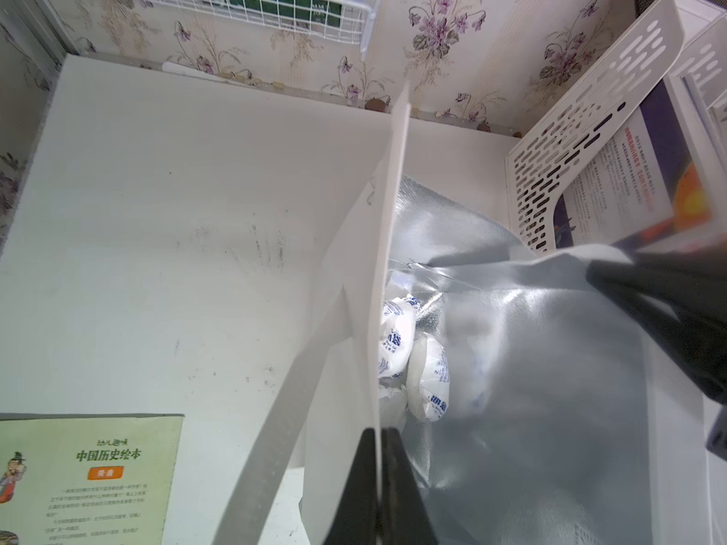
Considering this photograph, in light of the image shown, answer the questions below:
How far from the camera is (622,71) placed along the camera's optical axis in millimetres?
340

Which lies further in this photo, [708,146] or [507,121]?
[507,121]

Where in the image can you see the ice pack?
(428, 378)

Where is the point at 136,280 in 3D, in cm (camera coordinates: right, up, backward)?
(-26.8, -0.9, -38.0)

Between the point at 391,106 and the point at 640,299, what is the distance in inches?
20.21

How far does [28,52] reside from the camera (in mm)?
427

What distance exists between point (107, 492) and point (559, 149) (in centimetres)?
66.5

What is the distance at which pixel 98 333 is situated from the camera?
0.359 metres

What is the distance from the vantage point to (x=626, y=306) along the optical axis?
0.476ft

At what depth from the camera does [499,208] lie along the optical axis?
1.702 ft

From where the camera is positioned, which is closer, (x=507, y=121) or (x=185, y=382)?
(x=185, y=382)

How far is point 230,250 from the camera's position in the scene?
410mm

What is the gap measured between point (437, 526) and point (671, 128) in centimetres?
41.7

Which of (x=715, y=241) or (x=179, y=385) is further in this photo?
(x=179, y=385)

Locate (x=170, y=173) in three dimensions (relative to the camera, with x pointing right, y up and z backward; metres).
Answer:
(-0.257, 0.124, -0.424)

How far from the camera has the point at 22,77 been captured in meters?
0.424

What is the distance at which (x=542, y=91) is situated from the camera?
0.536 m

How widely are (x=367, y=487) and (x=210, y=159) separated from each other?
0.470 m
